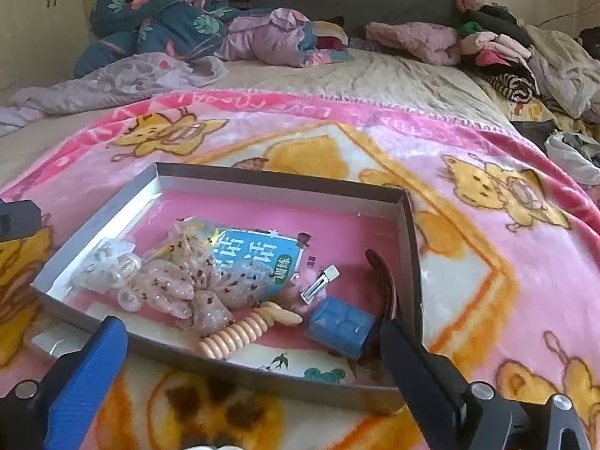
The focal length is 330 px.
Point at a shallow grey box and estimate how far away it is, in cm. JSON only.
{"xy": [258, 185], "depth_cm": 37.2}
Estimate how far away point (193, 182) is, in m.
0.393
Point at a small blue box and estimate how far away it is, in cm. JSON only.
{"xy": [338, 325], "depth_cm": 21.1}
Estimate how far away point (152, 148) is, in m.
0.518
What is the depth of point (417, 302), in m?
0.211
